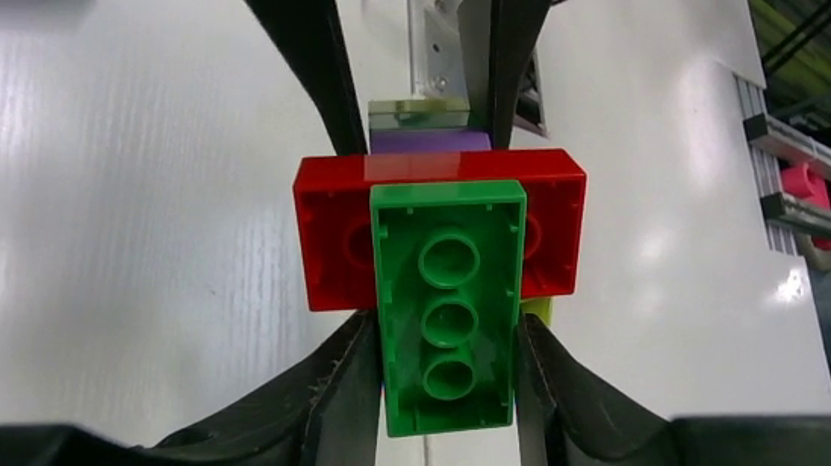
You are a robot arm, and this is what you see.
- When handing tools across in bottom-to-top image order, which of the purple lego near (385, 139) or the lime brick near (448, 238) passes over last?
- The purple lego
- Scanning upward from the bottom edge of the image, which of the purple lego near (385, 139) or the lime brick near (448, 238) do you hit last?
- The purple lego
